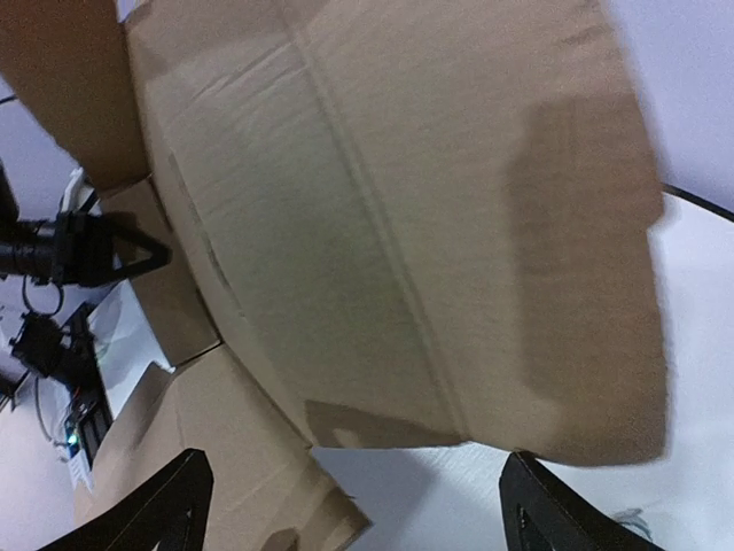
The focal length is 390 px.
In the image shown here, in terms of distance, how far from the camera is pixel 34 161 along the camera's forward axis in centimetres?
53.7

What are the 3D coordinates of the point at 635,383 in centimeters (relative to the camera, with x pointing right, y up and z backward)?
(5.5, -2.1, -6.2)

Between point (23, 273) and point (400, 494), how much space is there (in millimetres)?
408

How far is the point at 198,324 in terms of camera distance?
351 mm

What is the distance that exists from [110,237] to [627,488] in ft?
1.627

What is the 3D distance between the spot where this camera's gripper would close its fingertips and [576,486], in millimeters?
261

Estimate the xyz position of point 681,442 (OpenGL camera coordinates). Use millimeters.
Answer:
(268, -137, -226)

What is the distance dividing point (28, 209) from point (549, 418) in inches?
33.36

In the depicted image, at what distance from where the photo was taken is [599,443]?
74 millimetres

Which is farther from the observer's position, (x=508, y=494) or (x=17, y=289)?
(x=17, y=289)

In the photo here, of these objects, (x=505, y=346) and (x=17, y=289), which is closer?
(x=505, y=346)

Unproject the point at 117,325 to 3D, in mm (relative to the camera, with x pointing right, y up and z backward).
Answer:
(-426, -88, -607)

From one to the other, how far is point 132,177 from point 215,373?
17.8 centimetres

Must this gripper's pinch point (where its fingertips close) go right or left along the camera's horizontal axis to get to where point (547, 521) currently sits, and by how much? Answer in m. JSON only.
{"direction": "right", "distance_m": 0.041}

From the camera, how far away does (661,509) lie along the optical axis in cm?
20.5

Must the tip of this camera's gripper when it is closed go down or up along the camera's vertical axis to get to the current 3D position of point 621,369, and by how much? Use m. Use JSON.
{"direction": "up", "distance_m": 0.034}

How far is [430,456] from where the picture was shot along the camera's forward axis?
312 mm

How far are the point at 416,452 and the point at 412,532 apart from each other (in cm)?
7.1

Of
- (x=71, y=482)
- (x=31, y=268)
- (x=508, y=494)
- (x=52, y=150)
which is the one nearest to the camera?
(x=508, y=494)

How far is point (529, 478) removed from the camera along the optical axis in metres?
0.078

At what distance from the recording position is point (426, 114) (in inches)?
2.65

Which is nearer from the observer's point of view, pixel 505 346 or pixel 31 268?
pixel 505 346

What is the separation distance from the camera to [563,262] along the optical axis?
63 millimetres

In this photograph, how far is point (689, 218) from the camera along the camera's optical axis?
0.335 m

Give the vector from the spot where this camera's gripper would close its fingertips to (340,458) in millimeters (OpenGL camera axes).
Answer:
(-16, -119, -247)

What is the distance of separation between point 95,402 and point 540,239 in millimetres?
658

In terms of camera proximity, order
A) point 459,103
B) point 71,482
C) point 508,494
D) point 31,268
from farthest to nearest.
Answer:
point 71,482
point 31,268
point 508,494
point 459,103
